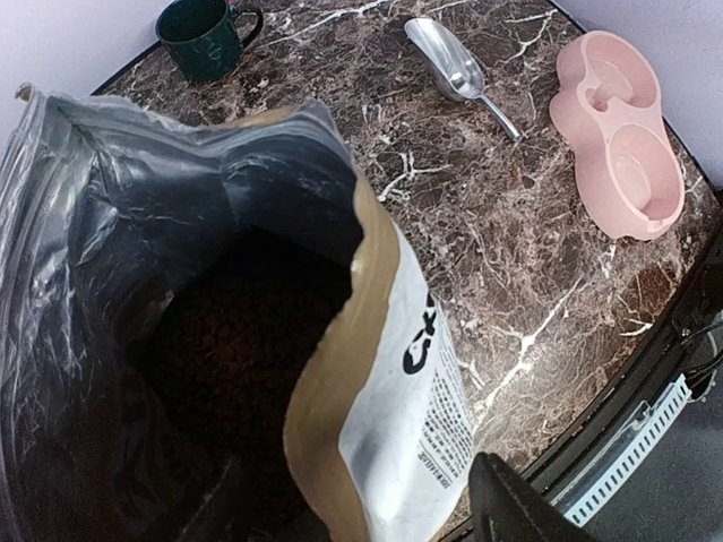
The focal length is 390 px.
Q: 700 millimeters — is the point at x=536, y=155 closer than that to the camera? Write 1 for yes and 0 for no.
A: 1
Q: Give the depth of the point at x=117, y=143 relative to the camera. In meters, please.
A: Its depth is about 0.097 meters.
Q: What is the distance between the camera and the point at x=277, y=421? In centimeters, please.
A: I'd say 21.8 centimeters.
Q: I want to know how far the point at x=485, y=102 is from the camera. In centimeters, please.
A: Somewhere near 39.7 centimeters.
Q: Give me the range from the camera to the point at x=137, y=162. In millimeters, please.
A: The depth is 107 millimeters.
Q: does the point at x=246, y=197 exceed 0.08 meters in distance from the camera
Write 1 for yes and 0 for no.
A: 1
